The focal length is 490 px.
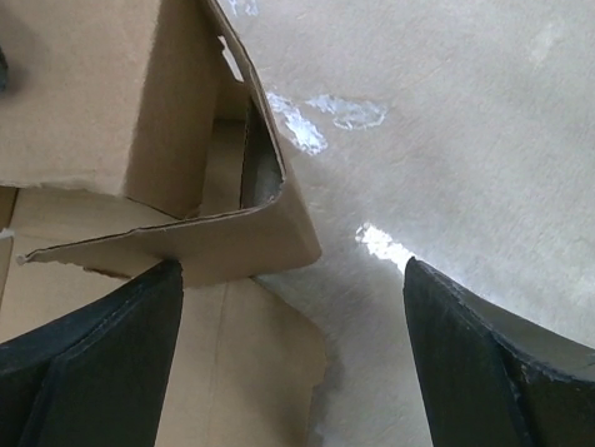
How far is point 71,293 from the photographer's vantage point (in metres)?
0.207

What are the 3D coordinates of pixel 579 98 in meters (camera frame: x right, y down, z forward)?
(0.111, -0.049, 0.191)

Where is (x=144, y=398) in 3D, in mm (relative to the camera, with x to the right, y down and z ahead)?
(-35, 40, 113)

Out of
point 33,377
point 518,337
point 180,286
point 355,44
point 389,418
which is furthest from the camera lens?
point 355,44

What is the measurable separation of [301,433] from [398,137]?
122mm

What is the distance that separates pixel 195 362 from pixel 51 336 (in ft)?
0.376

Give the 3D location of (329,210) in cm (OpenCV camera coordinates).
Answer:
(1.3, -0.5, 19.8)

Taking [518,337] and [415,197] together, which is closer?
[518,337]

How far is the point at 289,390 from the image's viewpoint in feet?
0.627

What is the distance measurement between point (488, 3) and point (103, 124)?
0.169 m

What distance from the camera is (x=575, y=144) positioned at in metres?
0.188

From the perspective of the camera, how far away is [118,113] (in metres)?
0.103

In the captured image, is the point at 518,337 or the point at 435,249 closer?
the point at 518,337

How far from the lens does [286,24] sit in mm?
210

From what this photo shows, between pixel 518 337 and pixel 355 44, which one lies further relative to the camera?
pixel 355 44

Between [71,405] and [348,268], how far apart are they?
129 mm

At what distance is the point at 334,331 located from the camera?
0.629ft

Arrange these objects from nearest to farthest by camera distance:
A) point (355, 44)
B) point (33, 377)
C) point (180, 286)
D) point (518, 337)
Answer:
point (33, 377), point (518, 337), point (180, 286), point (355, 44)

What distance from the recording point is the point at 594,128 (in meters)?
0.188

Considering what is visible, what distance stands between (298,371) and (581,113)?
0.489 ft

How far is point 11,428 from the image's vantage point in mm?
61

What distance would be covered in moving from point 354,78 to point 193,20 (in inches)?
3.79

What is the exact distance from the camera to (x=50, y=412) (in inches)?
2.78
